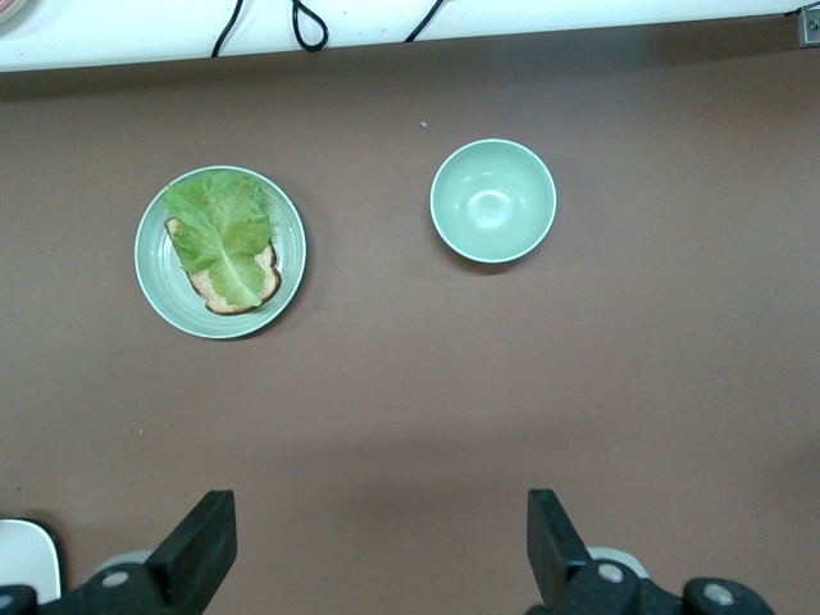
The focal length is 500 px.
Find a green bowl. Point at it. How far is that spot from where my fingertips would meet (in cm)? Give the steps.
Where the fingertips would meet: pixel (382, 500), depth ≈ 16.4 cm
Green bowl: pixel (493, 197), depth ≈ 57.3 cm
Forward = object depth − fingertip depth = 57.3 − 16.4 = 40.9 cm
Right of the fingertips ≈ 10.2 cm
Down from the fingertips ≈ -19.5 cm
Straight-line distance = √(forward² + right² + down²) = √(40.9² + 10.2² + (-19.5)²) = 46.4 cm
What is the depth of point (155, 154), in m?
0.60
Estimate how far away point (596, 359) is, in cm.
57.5
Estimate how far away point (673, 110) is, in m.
0.59
